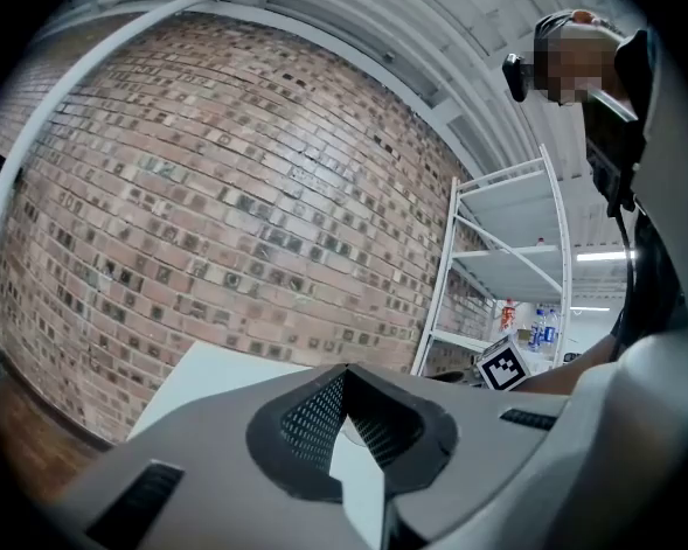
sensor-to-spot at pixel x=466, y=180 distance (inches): 44.8
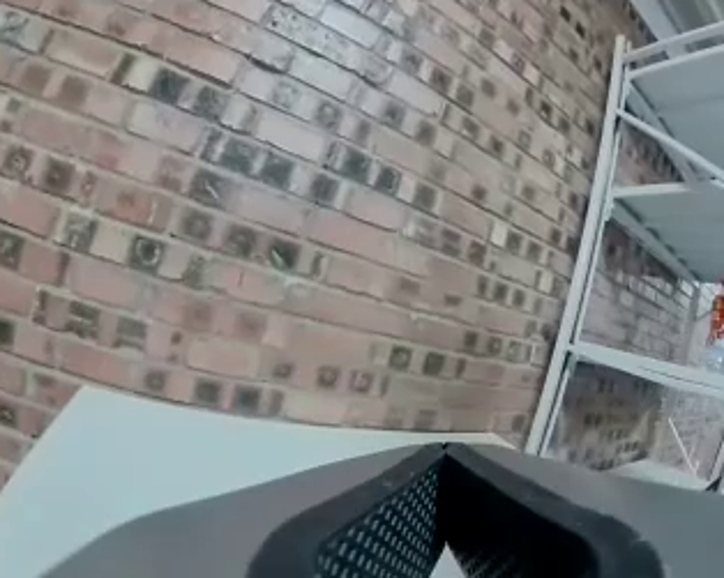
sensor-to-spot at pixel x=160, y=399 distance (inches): 21.0
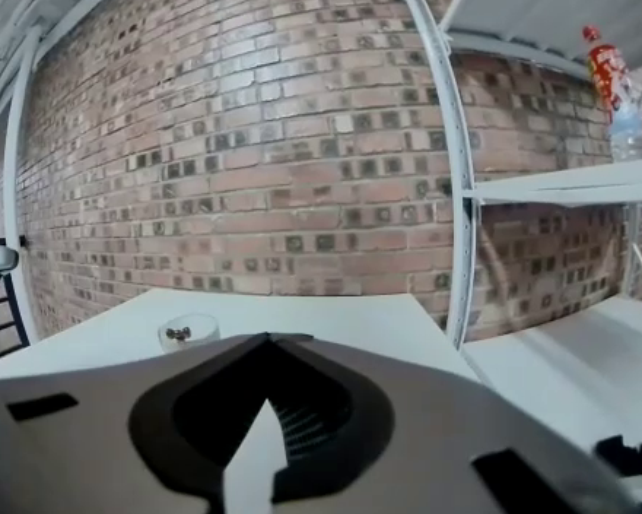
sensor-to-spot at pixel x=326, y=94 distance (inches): 19.6
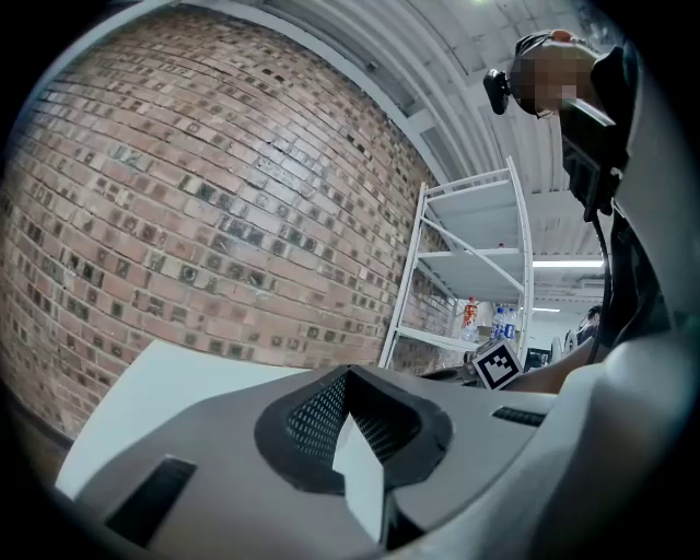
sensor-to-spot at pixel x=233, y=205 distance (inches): 17.0
